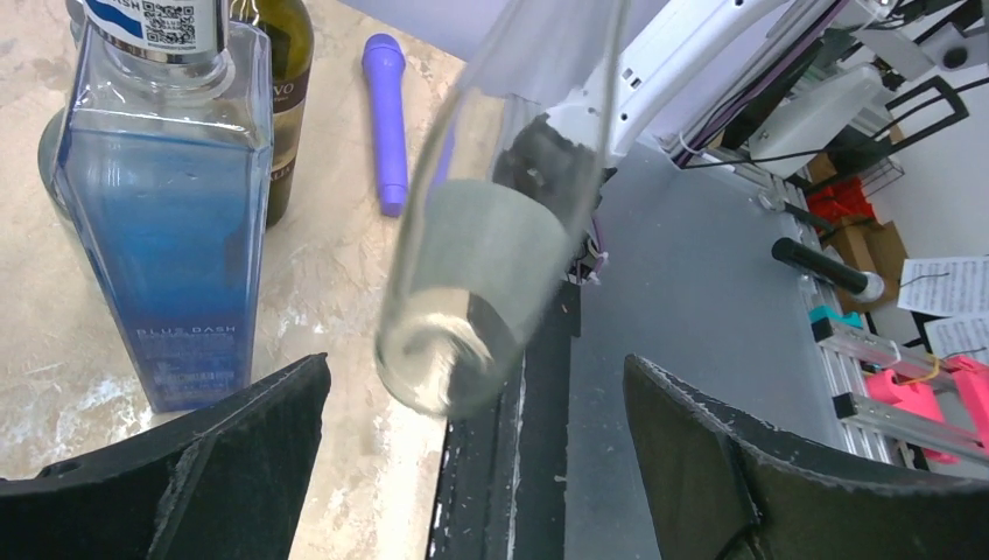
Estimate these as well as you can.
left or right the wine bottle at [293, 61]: left
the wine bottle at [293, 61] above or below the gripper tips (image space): above
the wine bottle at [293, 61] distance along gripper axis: 0.226m
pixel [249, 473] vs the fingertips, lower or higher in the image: lower
